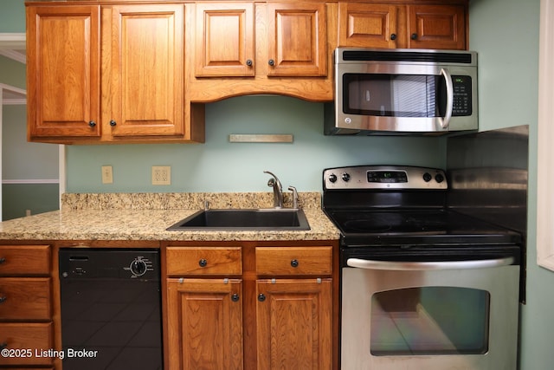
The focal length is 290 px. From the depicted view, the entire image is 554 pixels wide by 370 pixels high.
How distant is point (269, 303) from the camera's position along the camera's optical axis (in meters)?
1.23

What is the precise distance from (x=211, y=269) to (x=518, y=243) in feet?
4.23

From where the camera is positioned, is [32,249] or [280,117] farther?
[280,117]

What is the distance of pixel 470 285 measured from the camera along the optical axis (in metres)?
1.18

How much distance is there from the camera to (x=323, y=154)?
1.84 metres

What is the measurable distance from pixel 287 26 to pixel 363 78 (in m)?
0.48

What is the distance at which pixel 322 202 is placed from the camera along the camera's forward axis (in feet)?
5.95

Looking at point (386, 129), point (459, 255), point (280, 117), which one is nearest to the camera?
point (459, 255)

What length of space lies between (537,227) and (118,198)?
2.16m

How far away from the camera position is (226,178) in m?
1.85

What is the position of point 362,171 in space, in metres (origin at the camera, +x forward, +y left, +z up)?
(1.78, -0.53, 0.09)

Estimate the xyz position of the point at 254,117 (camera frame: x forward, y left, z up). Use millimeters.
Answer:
(1832, 146, 431)

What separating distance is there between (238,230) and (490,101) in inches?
53.0

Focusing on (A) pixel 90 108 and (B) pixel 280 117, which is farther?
(B) pixel 280 117

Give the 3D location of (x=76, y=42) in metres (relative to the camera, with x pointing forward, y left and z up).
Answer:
(1.52, 1.06, 0.75)

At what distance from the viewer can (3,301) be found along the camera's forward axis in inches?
48.9

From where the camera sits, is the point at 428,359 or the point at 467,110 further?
the point at 467,110

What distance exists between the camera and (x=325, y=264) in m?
1.22

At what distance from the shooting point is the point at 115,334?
1.24 metres

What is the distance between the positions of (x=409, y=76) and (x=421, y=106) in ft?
0.53

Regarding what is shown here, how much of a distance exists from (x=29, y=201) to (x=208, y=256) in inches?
189

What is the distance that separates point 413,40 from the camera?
4.97 feet

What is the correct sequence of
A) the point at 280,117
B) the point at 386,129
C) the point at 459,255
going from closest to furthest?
1. the point at 459,255
2. the point at 386,129
3. the point at 280,117
